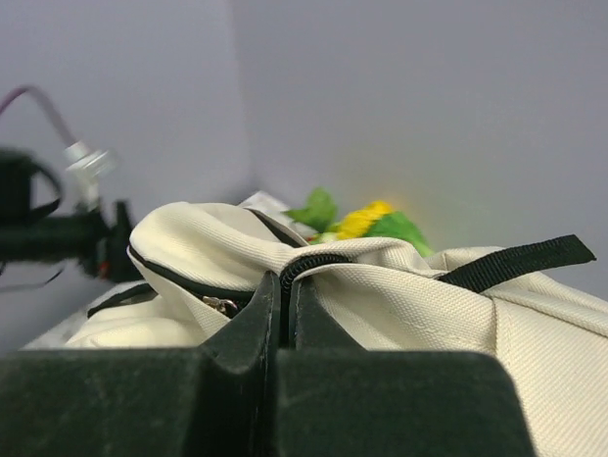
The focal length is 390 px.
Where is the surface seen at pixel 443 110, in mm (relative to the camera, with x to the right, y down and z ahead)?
(197, -167, 540)

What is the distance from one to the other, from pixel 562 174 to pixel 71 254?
1.966 feet

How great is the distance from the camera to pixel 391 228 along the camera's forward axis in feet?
1.964

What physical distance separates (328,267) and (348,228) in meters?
0.550

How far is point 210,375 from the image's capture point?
0.039 m

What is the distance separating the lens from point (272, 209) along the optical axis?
3.065 feet

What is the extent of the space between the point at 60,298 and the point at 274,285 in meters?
0.779

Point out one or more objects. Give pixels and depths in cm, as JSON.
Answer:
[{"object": "beige cloth", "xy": [421, 294], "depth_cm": 12.8}]

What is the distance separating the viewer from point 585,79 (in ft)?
1.333

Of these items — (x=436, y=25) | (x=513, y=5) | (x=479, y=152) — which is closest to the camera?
(x=513, y=5)

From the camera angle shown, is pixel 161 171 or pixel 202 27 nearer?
pixel 202 27

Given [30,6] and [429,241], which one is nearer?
[30,6]

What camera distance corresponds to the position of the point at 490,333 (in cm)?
12.8

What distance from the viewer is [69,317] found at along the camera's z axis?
0.738m

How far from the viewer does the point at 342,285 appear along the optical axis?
135mm

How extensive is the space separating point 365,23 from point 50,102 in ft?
1.575

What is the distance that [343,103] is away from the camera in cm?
66.0

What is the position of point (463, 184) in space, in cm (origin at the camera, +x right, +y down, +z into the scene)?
(24.4, -6.7, 58.5)
